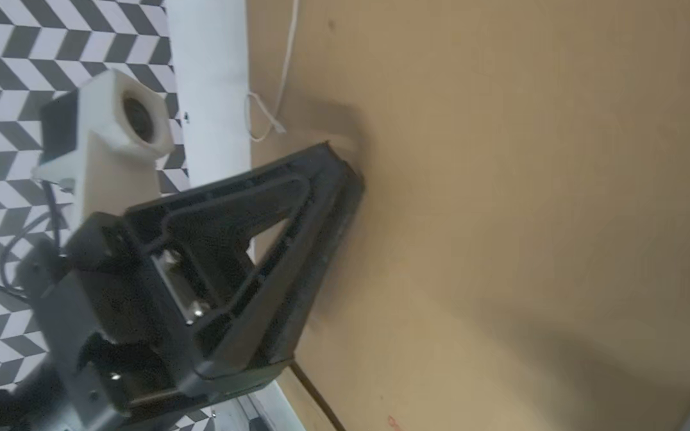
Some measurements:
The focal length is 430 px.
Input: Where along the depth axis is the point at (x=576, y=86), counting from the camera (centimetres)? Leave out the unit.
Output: 9.8
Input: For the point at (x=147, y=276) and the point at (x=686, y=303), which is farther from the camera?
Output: point at (x=147, y=276)
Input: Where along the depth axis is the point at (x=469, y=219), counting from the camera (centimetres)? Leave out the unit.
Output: 12.7
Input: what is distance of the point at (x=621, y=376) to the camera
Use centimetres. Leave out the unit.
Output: 9.7
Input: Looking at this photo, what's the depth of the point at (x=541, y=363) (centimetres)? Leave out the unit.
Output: 11.4
